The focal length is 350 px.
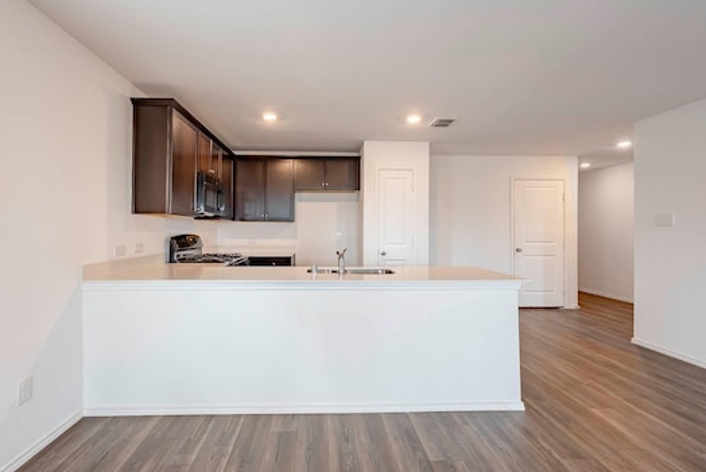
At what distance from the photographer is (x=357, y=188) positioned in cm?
509

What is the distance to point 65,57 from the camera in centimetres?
202

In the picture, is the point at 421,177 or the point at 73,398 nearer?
the point at 73,398

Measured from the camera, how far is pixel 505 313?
2.58 metres

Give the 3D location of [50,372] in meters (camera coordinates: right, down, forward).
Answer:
(-1.78, 0.80, 1.96)

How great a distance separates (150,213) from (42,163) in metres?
1.00

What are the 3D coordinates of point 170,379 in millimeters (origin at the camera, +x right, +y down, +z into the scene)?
(-1243, 970, 2323)

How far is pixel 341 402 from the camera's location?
2.44 metres

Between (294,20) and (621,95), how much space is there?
2916 millimetres

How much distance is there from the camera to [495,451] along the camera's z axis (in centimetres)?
206

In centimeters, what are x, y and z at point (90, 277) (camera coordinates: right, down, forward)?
(-177, 28, 226)

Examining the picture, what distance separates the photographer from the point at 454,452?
2.04 m

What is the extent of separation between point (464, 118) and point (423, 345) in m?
2.44

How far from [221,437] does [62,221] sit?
1.62 m

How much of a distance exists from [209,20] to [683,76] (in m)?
3.44

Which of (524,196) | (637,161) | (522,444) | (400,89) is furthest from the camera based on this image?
(524,196)

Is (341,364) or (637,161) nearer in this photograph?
(341,364)

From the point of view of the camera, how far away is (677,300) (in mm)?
3671

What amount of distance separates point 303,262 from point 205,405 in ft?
10.3

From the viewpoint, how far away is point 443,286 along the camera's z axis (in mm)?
2516

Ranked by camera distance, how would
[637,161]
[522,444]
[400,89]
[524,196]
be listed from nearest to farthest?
[522,444]
[400,89]
[637,161]
[524,196]

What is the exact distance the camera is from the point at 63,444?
6.41 feet

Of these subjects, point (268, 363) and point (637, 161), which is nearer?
point (268, 363)
